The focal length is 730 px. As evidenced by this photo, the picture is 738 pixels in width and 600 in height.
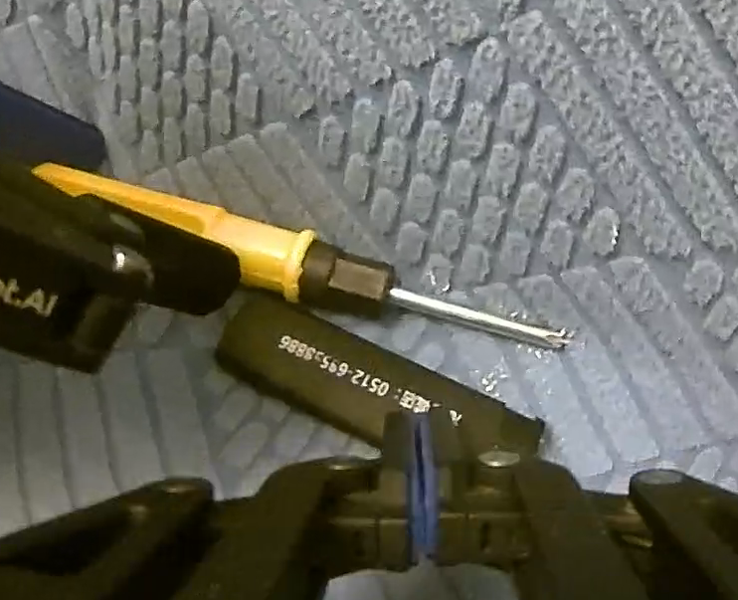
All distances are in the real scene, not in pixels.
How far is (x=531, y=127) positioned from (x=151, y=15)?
10.4 cm

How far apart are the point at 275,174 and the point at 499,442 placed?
9.1cm

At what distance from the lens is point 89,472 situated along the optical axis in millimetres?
171

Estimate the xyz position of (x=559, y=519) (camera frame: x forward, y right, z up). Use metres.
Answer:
(0.081, 0.022, -0.026)

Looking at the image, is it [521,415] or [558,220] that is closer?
[558,220]

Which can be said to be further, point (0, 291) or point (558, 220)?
point (558, 220)

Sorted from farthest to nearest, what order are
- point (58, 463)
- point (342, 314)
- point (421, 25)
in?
point (342, 314) > point (58, 463) > point (421, 25)

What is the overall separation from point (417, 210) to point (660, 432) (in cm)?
8.4

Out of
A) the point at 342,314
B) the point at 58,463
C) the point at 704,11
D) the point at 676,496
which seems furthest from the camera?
the point at 342,314

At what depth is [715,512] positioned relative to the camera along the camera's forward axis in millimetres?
78

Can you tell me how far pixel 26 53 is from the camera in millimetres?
206

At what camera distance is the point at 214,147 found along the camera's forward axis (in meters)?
0.197

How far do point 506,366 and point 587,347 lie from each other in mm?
22

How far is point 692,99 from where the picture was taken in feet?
0.387

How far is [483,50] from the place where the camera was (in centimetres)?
13.6

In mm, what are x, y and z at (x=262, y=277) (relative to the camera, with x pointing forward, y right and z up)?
(188, -28, 6)

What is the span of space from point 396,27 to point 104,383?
0.117 meters

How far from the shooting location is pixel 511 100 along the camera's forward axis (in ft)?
0.460

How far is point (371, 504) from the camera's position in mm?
97

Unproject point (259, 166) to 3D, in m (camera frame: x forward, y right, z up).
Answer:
(0.192, -0.030, 0.036)

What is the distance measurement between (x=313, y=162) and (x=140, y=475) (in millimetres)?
91

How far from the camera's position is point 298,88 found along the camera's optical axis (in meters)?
0.170

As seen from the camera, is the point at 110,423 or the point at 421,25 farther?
the point at 110,423
